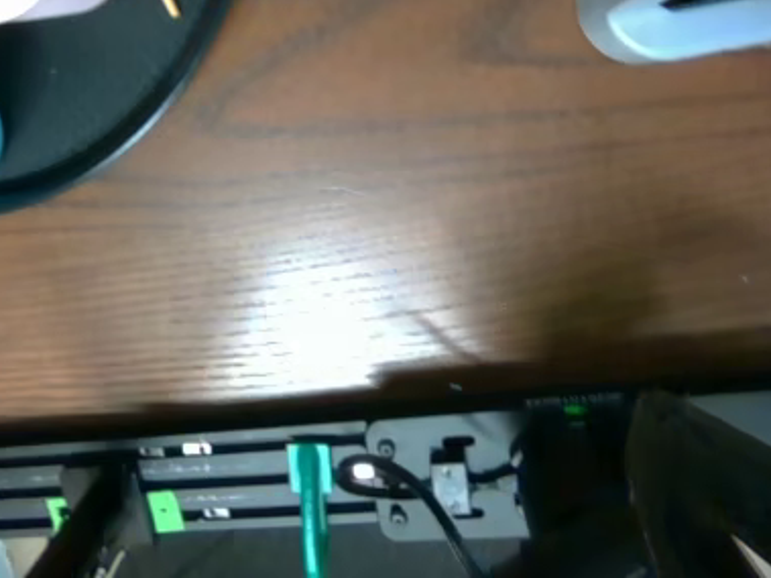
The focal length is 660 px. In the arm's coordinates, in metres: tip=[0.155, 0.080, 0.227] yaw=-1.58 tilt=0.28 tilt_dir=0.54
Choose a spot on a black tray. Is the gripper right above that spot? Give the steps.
Black tray: pixel (84, 76)
Spot straight below the gripper: (368, 188)
Gap right in the image ≈ -0.146 m
Gap up in the image ≈ 0.055 m
Image right, in the arm's axes = (cos(yaw), sin(yaw)) = (cos(-1.58), sin(-1.58)) = (-0.009, -1.000)
Image up, in the arm's axes = (-sin(yaw), cos(yaw)) = (1.000, -0.009)
Move = gap right × image right + gap up × image up = -0.146 × (-0.009, -1.000) + 0.055 × (1.000, -0.009) = (0.056, 0.146) m
Target = tip + move = (0.155, 0.080) + (0.056, 0.146) = (0.211, 0.226) m
Distance to move = √(0.056² + 0.146²) = 0.156 m
Lined up (within 0.02 m)? 0.156 ≥ 0.02, so no
